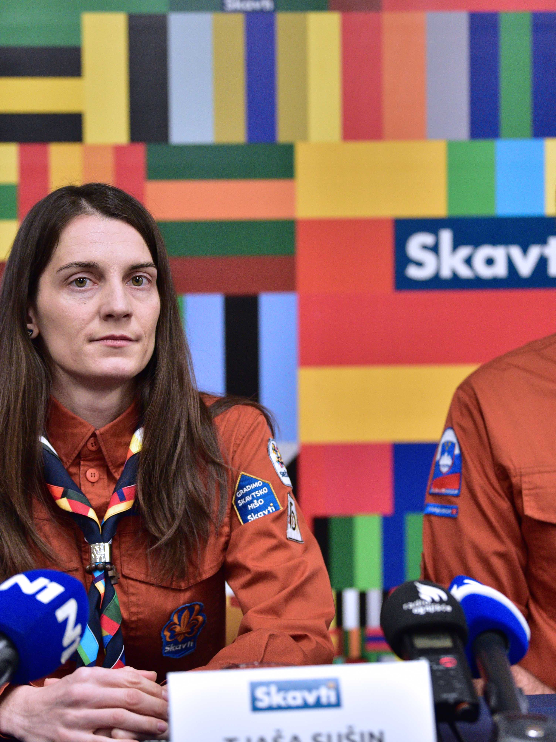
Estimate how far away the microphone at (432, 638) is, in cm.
207.8
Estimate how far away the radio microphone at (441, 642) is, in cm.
207.8
